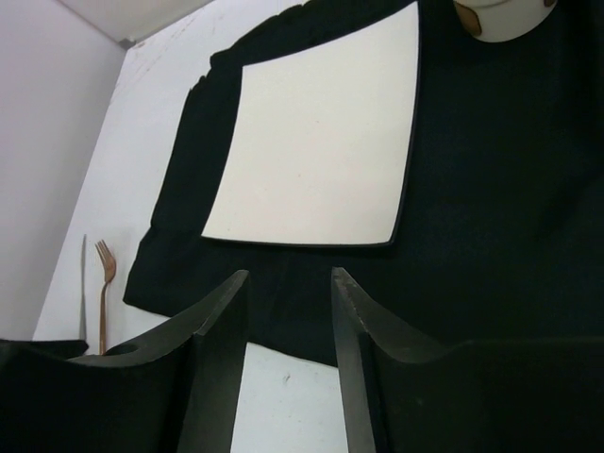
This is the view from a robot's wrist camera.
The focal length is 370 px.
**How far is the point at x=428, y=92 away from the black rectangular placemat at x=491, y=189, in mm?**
Around 101 mm, point to point.

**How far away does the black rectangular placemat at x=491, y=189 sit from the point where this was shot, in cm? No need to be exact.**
Roughly 25 cm.

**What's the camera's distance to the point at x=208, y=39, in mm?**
563 mm.

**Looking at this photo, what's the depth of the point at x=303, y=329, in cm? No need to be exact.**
Close to 31 cm.

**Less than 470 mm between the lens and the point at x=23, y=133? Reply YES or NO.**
NO

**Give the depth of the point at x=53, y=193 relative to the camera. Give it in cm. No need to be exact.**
It's about 71 cm away.

